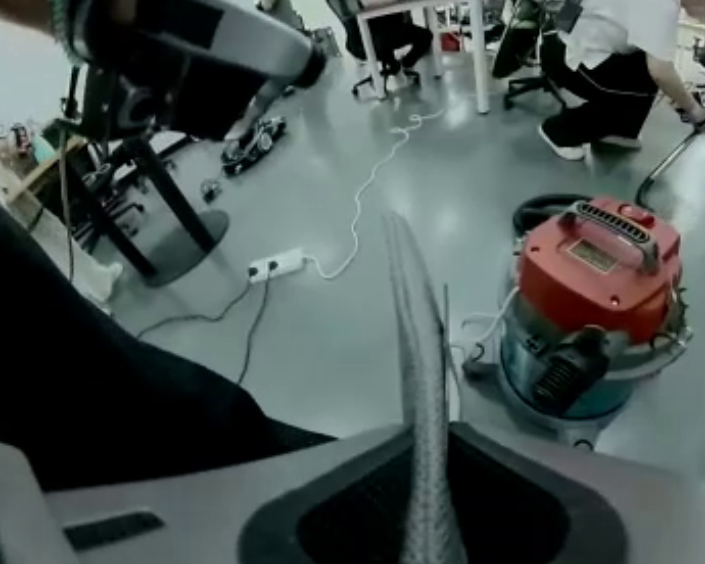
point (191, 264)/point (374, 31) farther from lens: Point (374, 31).
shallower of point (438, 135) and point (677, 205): Point (677, 205).
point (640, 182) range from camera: 0.90 m.
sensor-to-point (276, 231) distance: 1.47 m.
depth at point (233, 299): 1.24 m.
